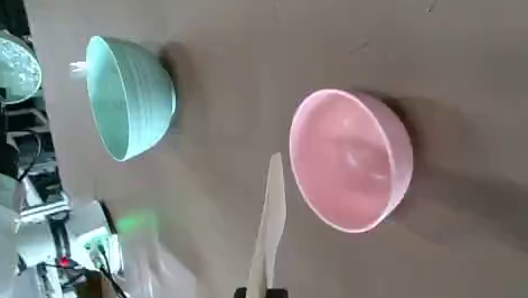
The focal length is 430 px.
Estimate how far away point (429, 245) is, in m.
0.370
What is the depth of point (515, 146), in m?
0.294
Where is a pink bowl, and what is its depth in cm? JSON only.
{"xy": [350, 146], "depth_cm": 40.1}
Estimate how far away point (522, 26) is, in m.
0.274
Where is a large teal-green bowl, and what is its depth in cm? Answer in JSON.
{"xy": [132, 91], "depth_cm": 60.6}
